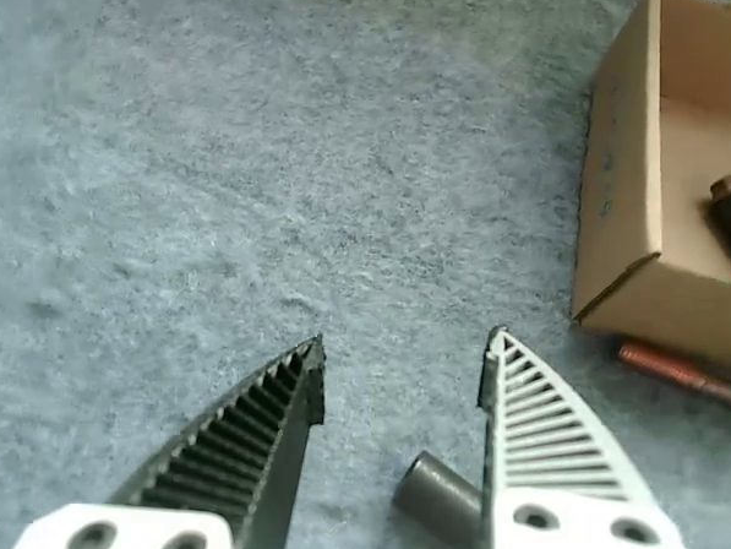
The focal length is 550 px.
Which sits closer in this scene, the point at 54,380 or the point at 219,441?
the point at 219,441

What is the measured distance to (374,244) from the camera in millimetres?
217

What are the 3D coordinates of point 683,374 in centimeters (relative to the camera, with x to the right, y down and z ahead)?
(11.2, 3.5, 19.8)

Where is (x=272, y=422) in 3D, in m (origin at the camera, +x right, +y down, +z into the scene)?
(-0.017, 0.028, 0.103)

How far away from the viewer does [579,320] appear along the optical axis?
0.21 meters

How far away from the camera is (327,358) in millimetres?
191

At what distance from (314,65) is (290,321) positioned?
13.5 cm

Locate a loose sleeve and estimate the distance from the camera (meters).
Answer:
[435, 495], 0.158 meters

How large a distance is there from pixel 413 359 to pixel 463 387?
0.064 ft

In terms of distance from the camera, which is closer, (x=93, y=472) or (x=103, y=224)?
(x=93, y=472)

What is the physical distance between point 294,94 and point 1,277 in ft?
0.46

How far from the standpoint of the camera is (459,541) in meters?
0.16

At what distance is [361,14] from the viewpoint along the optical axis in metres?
0.29

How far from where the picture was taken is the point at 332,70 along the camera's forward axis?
0.866 ft

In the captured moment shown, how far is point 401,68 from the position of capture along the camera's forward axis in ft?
0.89

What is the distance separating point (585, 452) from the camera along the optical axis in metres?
0.10

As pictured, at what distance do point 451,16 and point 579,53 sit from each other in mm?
71

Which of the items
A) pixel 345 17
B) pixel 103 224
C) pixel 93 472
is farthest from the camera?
pixel 345 17
